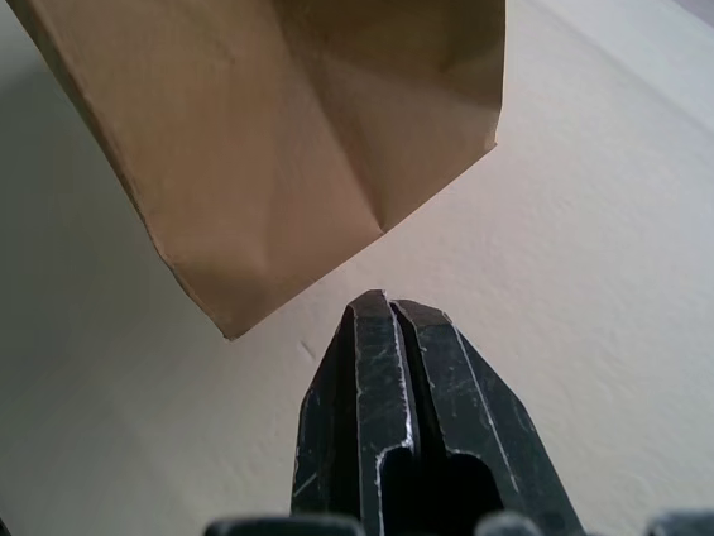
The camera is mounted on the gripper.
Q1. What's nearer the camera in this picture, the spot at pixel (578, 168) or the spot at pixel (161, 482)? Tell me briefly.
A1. The closer one is the spot at pixel (161, 482).

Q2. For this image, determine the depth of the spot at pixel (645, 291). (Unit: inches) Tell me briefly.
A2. About 7.5in.

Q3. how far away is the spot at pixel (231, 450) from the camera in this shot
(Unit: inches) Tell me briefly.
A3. Close to 6.4in.

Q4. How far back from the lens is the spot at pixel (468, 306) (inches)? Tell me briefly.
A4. Approximately 7.2in.

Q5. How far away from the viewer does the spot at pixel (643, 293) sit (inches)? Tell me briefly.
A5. 7.5in or so.

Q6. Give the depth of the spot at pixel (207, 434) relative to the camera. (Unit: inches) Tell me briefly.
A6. It's about 6.5in away.

